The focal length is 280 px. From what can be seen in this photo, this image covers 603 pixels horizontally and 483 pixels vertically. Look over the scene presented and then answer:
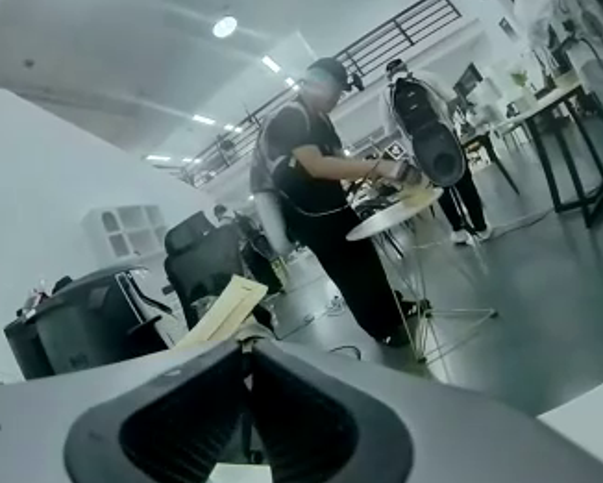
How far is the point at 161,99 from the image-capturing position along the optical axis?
18.836ft

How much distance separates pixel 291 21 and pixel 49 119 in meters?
5.71

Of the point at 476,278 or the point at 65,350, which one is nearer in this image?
the point at 65,350

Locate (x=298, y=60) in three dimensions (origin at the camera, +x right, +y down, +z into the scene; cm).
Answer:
(6.7, -440.7, 600.3)

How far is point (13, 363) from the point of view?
3.187 ft

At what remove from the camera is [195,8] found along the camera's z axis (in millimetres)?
4042

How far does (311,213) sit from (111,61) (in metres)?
5.84

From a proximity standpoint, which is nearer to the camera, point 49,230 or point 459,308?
point 459,308

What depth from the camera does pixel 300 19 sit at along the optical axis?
5499 millimetres

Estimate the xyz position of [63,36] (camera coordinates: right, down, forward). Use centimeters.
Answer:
(-417.8, -366.6, 305.0)

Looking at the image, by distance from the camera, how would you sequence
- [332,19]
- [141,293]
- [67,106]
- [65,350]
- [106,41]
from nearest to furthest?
[65,350], [141,293], [106,41], [67,106], [332,19]

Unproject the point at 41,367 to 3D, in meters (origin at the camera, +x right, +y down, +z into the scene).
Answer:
(-1.393, 0.768, 1.102)

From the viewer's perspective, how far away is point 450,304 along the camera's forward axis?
64.33 inches

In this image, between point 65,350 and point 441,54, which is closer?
point 65,350

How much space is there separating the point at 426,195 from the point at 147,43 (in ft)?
19.79

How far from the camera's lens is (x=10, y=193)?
65.04 inches

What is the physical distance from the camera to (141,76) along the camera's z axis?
15.986ft

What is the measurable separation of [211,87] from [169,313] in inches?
256.78

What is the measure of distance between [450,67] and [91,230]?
7272 mm

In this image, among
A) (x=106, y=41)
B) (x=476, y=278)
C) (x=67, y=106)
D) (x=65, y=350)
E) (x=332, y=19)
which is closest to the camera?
(x=65, y=350)

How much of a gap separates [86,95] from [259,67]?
170.51 inches

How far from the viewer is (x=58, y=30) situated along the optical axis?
2889mm

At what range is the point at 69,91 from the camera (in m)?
4.14
